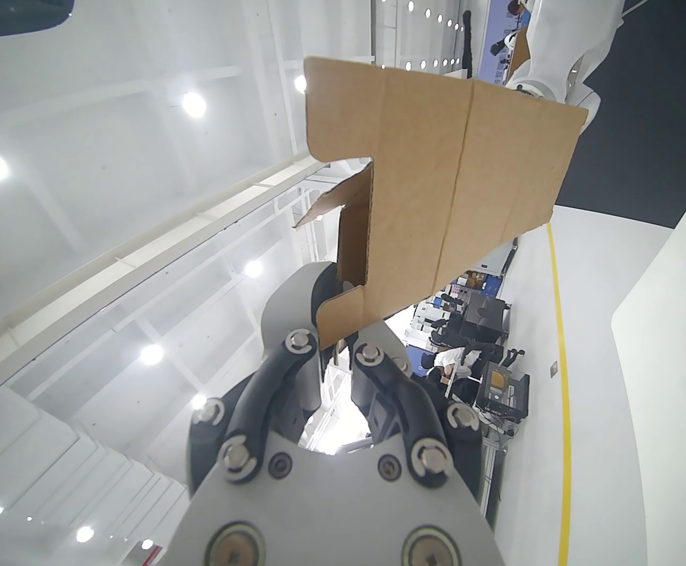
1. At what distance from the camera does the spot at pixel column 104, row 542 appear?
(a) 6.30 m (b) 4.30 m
a
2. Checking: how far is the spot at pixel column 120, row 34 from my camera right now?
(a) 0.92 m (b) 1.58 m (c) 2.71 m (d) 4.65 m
d
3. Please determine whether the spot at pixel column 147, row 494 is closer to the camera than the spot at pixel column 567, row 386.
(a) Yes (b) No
b
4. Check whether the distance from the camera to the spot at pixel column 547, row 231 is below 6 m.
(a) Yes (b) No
a
